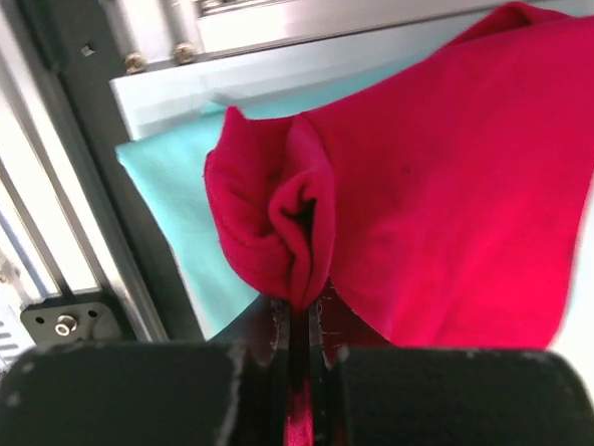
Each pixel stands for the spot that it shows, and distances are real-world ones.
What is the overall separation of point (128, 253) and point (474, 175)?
23.1cm

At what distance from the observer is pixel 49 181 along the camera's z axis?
24.5 cm

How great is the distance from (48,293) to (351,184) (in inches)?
9.33

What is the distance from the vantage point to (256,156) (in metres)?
0.140

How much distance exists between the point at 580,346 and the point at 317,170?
273 mm

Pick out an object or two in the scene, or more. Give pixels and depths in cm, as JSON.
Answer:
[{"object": "red t-shirt", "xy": [453, 184], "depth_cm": 19.9}, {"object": "folded teal t-shirt", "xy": [177, 194], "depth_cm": 21.8}]

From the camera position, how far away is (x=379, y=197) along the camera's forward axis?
184 millimetres

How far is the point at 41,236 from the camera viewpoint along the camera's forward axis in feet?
0.862

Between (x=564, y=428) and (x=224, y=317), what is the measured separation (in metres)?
0.228

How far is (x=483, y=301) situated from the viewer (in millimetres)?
237

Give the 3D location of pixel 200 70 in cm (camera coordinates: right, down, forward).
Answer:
(-5.2, -8.1, 21.1)

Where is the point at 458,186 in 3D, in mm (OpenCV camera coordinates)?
(83, -19, 200)

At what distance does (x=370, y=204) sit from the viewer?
18.2 cm

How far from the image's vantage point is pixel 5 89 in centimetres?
22.0

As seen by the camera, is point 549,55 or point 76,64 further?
point 76,64

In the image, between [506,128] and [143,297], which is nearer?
[506,128]

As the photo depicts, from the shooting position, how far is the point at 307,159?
5.16 inches
